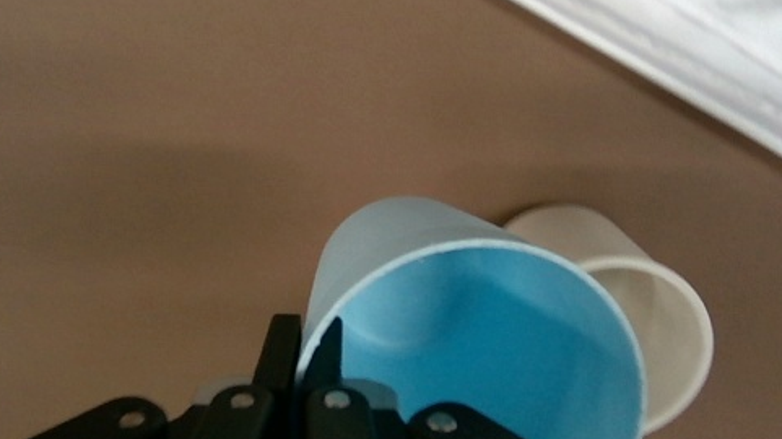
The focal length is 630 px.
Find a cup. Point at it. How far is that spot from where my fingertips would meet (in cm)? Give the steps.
Where the fingertips would meet: at (305, 370), depth ≈ 16.4 cm
Cup: at (667, 312), depth ≈ 29.8 cm
Ahead = object depth − fingertip depth = 29.8 − 16.4 = 13.4 cm
Right of the fingertips ≈ 16.4 cm
Down from the fingertips ≈ 2.4 cm
Total distance = √(ahead² + right² + down²) = √(13.4² + 16.4² + 2.4²) = 21.3 cm
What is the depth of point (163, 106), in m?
0.35
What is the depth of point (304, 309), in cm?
37.8
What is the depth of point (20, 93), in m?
0.35
